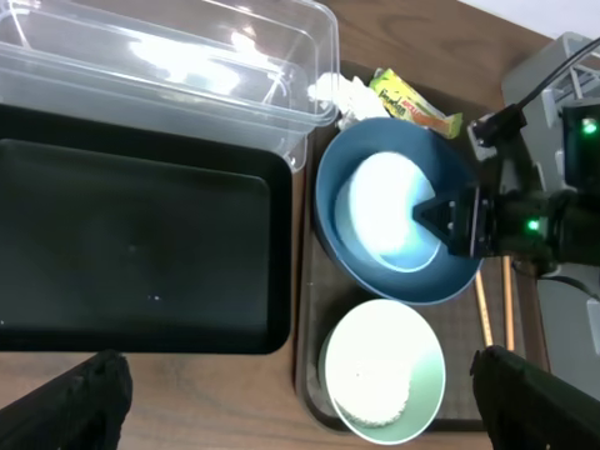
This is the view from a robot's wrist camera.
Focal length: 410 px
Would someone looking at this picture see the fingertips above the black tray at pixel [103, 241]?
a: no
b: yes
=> a
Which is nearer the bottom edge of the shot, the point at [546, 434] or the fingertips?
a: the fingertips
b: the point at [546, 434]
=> b
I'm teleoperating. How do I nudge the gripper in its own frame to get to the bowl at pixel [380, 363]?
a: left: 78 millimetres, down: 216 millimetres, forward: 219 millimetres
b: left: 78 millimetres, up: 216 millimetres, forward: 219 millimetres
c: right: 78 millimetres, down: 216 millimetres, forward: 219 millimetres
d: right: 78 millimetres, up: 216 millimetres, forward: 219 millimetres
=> c
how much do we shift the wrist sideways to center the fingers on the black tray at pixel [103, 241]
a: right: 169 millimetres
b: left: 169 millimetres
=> b
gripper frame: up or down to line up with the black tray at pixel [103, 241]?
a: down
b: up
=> a
